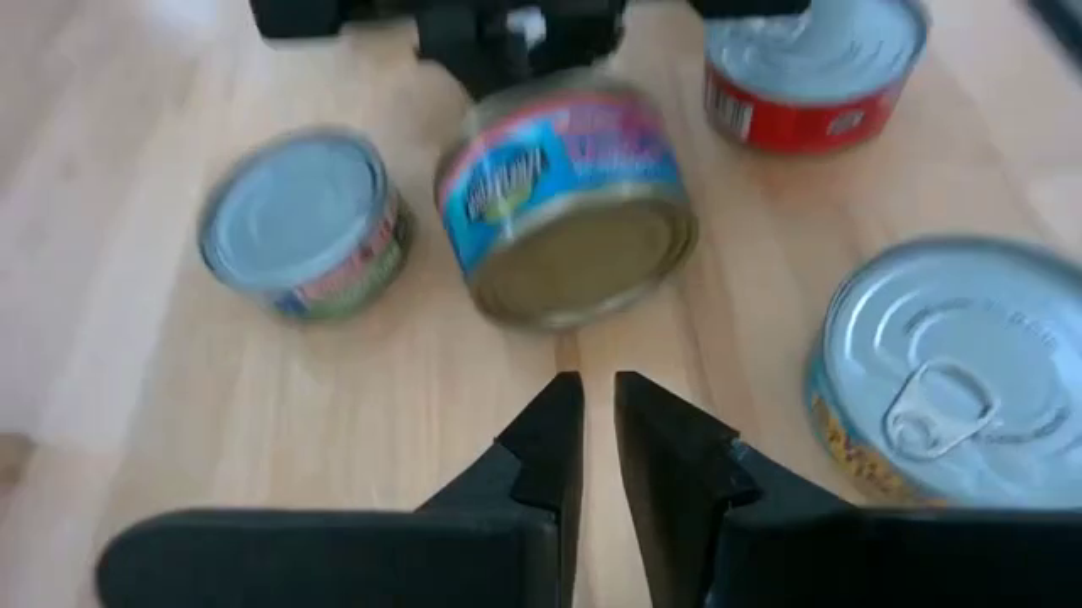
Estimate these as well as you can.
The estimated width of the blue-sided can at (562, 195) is 2.9 inches.
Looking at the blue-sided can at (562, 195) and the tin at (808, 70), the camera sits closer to the blue-sided can.
